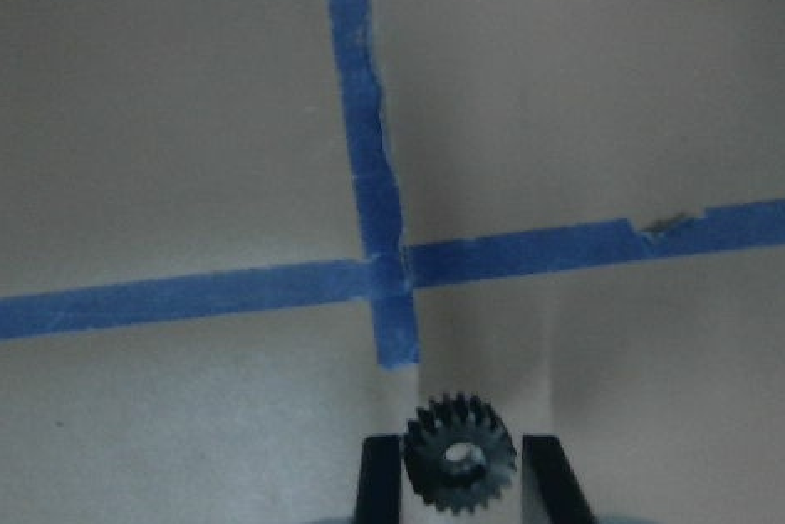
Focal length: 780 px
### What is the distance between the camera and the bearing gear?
17 cm

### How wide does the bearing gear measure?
2 cm

